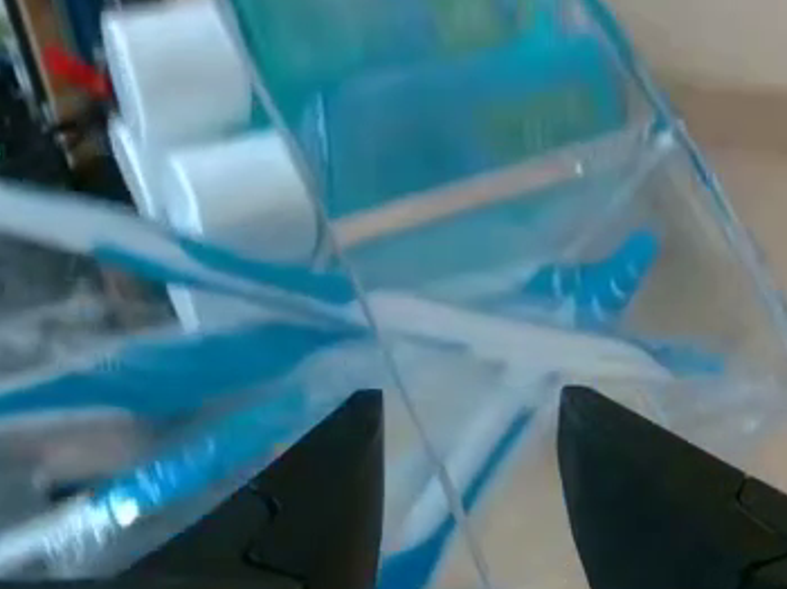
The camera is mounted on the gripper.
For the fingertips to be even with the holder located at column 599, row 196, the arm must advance 6.0 centimeters.
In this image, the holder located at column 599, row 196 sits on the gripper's right.
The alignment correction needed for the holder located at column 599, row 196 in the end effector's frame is 2.9 centimeters to the right and 2.2 centimeters up.
